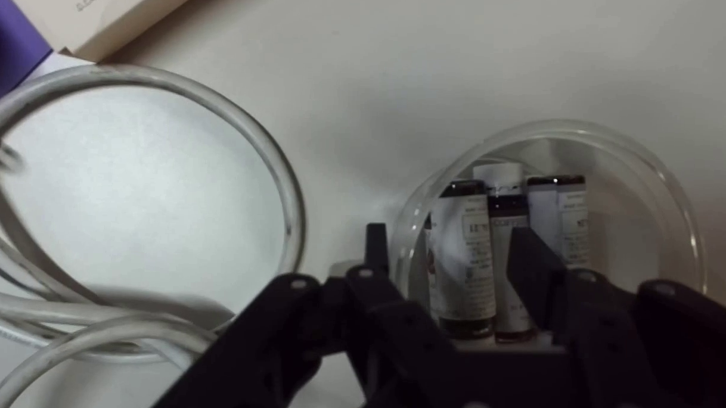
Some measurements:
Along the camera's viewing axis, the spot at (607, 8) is 22.5 cm out.
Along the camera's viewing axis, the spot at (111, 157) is 20.2 cm out.
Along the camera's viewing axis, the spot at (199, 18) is 20.2 cm out.
